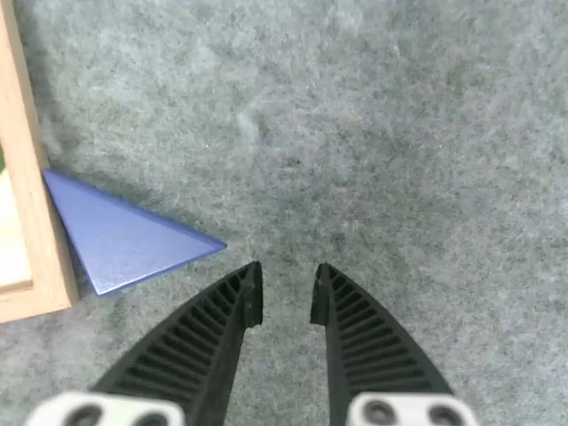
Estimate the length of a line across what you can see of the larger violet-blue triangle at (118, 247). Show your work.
Real size: about 3.2 cm
Opposite edges: (99, 293), (136, 206)
Size in pixels = sqrt((136 - 99)^2 + (293 - 206)^2) = 95 px
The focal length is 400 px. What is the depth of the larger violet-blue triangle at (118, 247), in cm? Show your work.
Distance from the camera = focal length * real size / size in pixels = 400 * 3.2 / 95 = 13.5 cm
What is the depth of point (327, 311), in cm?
11.8
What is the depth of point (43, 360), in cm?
14.7
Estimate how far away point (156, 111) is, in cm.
15.1
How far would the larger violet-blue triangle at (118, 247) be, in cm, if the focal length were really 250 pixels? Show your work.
Distance from the camera = focal length * real size / size in pixels = 250 * 3.2 / 95 = 8.4 cm
